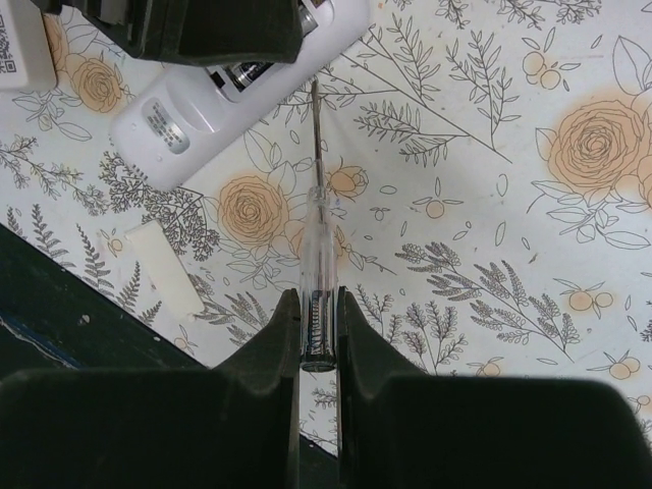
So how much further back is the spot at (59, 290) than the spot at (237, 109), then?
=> My estimate is 0.078 m.
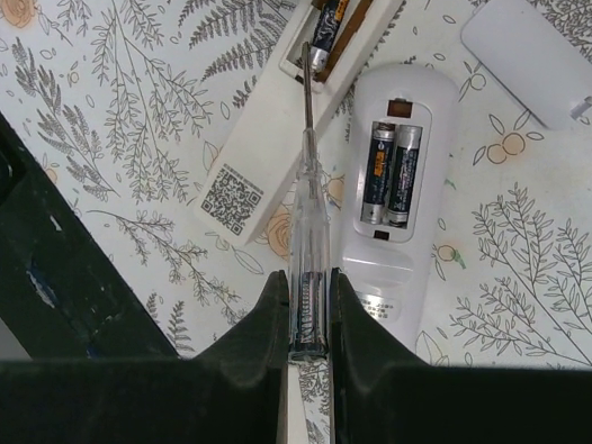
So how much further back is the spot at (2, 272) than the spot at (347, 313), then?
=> My estimate is 0.226 m.
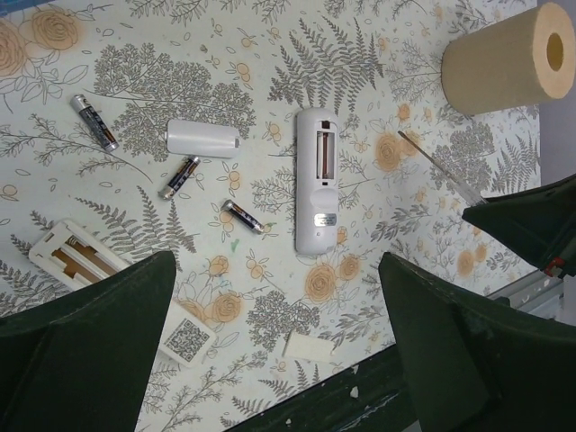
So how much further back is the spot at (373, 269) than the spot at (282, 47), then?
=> My estimate is 0.079 m.
